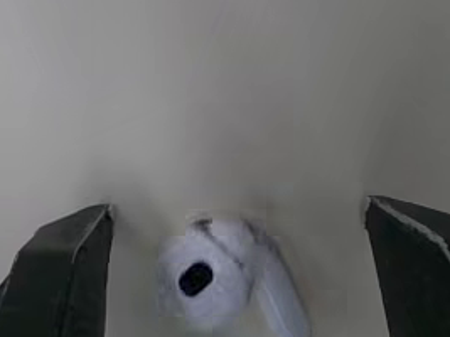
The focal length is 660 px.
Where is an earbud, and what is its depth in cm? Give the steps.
Pixel: (225, 260)
Opposite edges: (162, 249), (306, 312)
Size in the image = sqrt((306 - 162)**2 + (312 - 249)**2) = 157 px
Actual size ~ 2.5 cm
Depth = focal length * actual size / size in the image = 660 * 2.5 / 157 = 10.5 cm
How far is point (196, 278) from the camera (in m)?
0.10
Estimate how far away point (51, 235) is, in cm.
8.5
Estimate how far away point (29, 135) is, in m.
0.10
